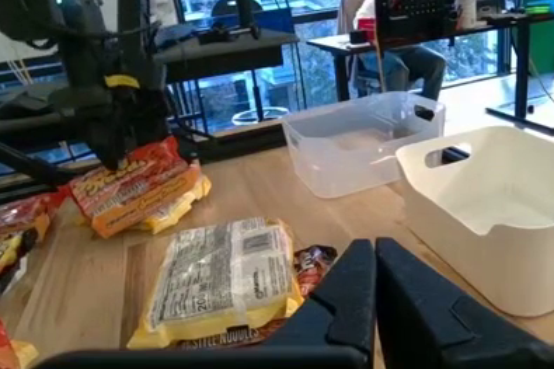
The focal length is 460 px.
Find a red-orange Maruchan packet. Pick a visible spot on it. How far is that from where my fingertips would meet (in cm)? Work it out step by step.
Where the fingertips would meet: pixel (379, 255), depth ~ 10.9 cm
Red-orange Maruchan packet: pixel (118, 197), depth ~ 51.7 cm
Forward = object depth - fingertip depth = 51.7 - 10.9 = 40.8 cm
Right of the fingertips ~ -25.7 cm
Down from the fingertips ~ 0.4 cm
Straight-line distance = sqrt(forward**2 + right**2 + down**2) = sqrt(40.8**2 + (-25.7)**2 + 0.4**2) = 48.2 cm
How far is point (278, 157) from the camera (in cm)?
72.2
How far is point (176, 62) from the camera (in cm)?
97.9
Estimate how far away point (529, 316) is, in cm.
33.3
